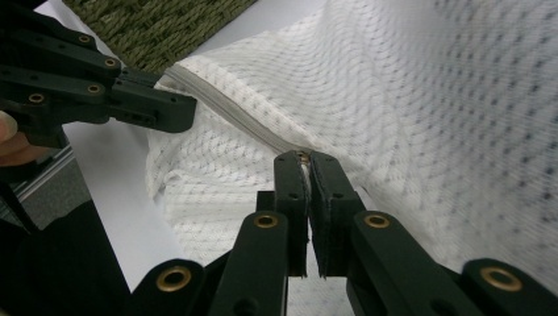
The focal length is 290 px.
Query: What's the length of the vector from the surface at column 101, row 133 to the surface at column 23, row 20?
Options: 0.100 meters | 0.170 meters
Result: 0.100 meters
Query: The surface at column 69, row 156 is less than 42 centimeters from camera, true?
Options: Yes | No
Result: No
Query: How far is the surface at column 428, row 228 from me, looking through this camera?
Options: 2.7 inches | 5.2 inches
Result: 5.2 inches
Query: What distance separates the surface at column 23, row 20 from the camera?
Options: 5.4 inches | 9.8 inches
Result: 5.4 inches
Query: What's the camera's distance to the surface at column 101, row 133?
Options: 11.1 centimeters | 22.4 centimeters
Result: 22.4 centimeters
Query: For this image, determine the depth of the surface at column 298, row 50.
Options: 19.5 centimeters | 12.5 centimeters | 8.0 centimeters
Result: 19.5 centimeters
